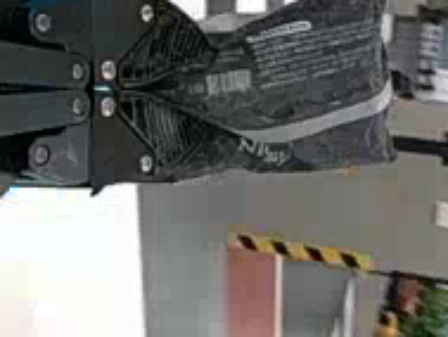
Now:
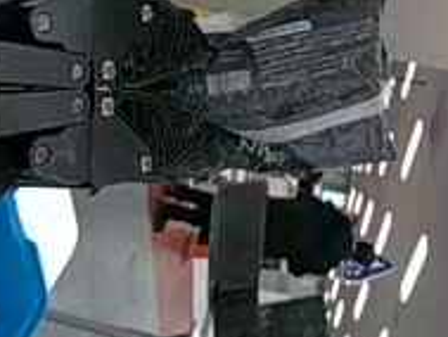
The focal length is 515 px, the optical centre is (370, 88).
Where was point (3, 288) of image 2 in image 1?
out of view
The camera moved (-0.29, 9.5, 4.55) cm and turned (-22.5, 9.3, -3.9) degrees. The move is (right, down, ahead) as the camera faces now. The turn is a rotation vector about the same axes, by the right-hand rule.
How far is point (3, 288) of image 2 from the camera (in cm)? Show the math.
Match in image 1: out of view, so can't triangulate
Depth by eye ~ 57.8 cm
